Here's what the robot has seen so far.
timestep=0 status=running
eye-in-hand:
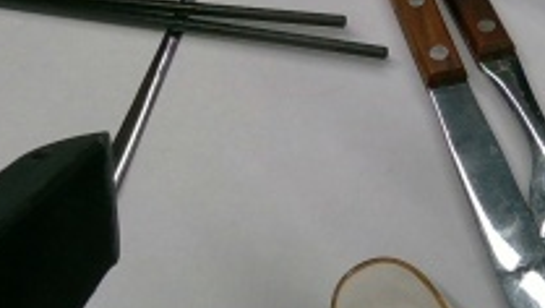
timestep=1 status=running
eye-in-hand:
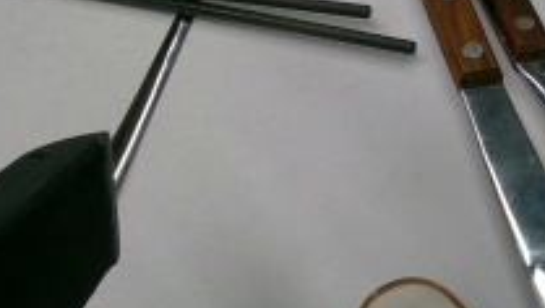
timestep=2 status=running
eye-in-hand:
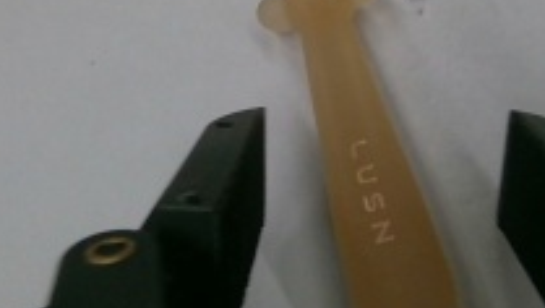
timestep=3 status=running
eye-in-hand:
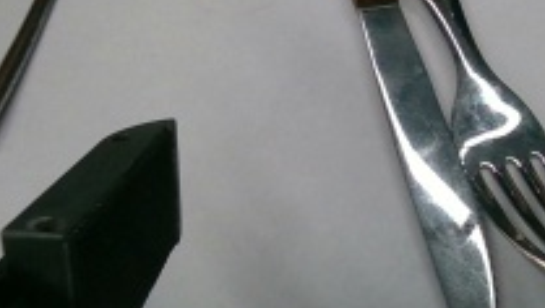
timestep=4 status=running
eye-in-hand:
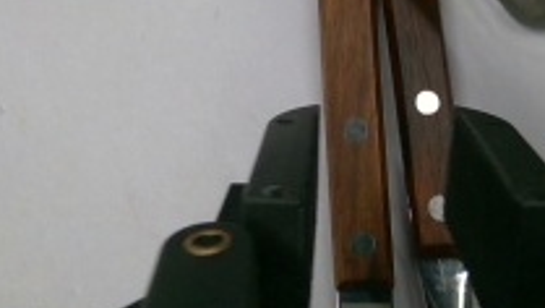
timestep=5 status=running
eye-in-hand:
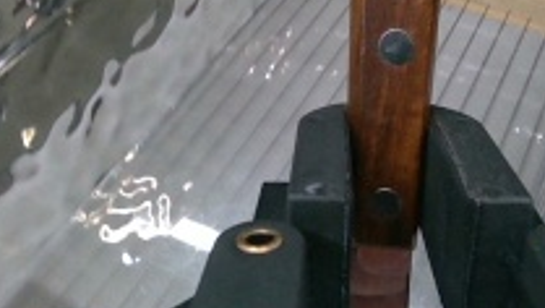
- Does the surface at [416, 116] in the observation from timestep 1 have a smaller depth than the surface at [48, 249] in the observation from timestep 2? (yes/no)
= no
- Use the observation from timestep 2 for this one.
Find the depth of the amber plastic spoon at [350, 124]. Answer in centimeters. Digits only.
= 10.9
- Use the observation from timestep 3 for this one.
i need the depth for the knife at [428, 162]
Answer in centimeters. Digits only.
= 13.6
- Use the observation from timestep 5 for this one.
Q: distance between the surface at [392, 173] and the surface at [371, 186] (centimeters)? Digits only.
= 0.4
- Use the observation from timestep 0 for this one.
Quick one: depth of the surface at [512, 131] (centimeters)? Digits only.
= 16.2
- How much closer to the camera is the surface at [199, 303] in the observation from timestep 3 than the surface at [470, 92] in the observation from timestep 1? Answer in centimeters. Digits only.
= 2.9
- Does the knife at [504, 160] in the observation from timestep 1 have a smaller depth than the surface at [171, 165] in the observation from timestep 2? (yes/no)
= no
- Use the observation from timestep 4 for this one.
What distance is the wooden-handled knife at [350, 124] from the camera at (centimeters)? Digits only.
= 13.6
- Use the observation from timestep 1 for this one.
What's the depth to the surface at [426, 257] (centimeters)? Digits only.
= 13.6
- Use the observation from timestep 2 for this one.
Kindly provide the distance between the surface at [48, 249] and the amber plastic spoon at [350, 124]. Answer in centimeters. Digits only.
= 6.7
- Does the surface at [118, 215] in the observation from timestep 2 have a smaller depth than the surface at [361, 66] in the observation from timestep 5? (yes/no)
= no
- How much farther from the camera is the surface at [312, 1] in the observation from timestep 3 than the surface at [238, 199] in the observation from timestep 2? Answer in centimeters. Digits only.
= 9.6
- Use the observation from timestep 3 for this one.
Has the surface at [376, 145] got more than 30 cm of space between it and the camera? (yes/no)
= no
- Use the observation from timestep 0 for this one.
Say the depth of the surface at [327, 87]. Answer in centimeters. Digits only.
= 18.9
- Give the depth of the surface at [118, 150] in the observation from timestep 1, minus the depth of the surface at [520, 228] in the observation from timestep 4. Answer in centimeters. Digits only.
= 10.8
